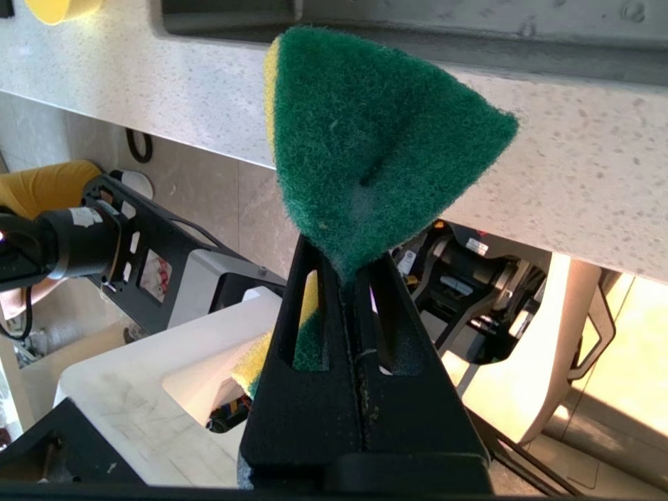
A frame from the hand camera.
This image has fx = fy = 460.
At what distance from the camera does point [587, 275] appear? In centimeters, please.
It's roughly 90.8 cm from the lens.
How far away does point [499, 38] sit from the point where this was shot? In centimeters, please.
Roughly 45.8 cm.
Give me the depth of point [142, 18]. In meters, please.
Around 0.437 m.
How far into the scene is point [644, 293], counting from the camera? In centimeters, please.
Maybe 109.8 cm.
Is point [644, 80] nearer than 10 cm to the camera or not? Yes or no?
No
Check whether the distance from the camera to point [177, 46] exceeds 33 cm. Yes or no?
Yes
